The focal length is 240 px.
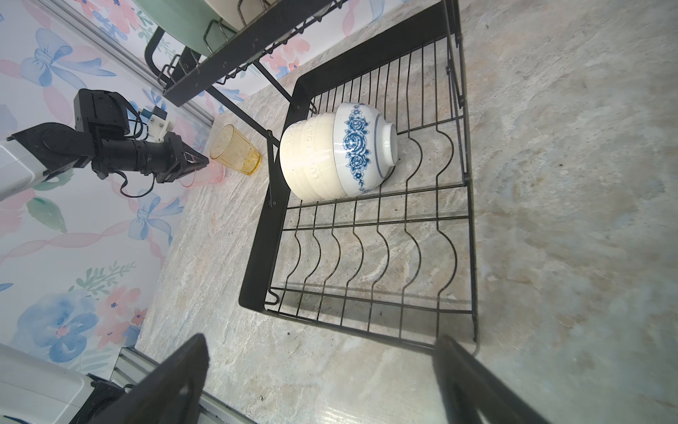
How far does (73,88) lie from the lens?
617mm

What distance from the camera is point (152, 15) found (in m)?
0.182

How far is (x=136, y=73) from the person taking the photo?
0.731 meters

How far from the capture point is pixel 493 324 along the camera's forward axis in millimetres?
226

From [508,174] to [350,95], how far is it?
30.2 centimetres

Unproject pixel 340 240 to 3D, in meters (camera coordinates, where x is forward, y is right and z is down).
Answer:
(0.359, 0.030, 0.040)

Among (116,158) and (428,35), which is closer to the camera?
(428,35)

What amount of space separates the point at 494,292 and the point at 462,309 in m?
0.034

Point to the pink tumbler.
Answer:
[205, 175]

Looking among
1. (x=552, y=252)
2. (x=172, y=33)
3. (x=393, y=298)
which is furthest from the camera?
(x=393, y=298)

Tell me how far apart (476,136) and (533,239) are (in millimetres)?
132

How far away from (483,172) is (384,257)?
151 millimetres

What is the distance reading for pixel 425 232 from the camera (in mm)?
292

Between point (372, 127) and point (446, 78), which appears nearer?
point (372, 127)

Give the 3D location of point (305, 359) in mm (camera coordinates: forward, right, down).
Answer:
(324, -20, 188)

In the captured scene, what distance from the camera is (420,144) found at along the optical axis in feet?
1.111

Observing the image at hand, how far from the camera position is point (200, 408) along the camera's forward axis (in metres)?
0.396

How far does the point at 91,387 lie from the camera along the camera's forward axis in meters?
0.354
